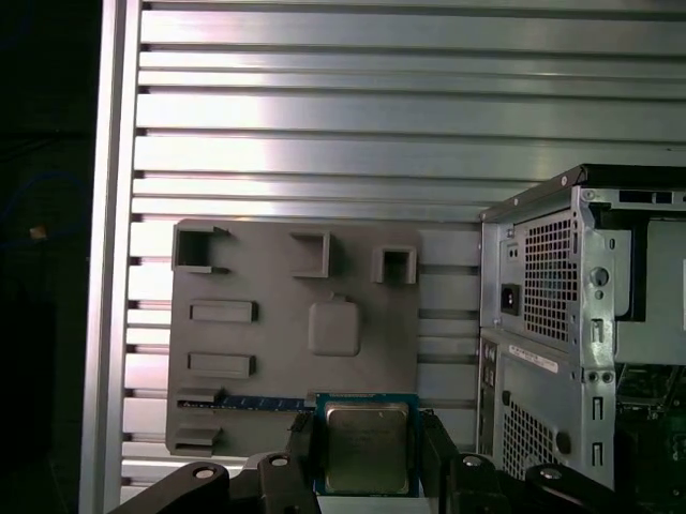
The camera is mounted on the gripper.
- How much more distant than the surface at (344, 189) is the surface at (73, 296)? Tell me briefly.
- Approximately 846 mm.
- Calculate the distance from the surface at (324, 89) to the surface at (19, 202). Tell me briefly.
- 1274 mm
- I want to know how far the surface at (337, 92) is from the surface at (73, 296). Tell me briefly.
- Roughly 1180 mm.
- Please tell me the depth of the surface at (337, 92) as seen from the camera. Tell me briefly.
- It's roughly 387 mm from the lens.
- What distance separates the surface at (605, 458) from the camera? Tell me briefly.
- Close to 204 mm.
- How far from the camera would you say the surface at (324, 89) is? Tell me briefly.
- Its depth is about 387 mm.
- What's farther from the viewpoint: the surface at (252, 338) or the surface at (19, 202)? Tell me briefly.
- The surface at (19, 202), I'd say.
- I want to know how far the surface at (605, 458) is from the surface at (252, 338). Tell me briefly.
- 269 mm or so.
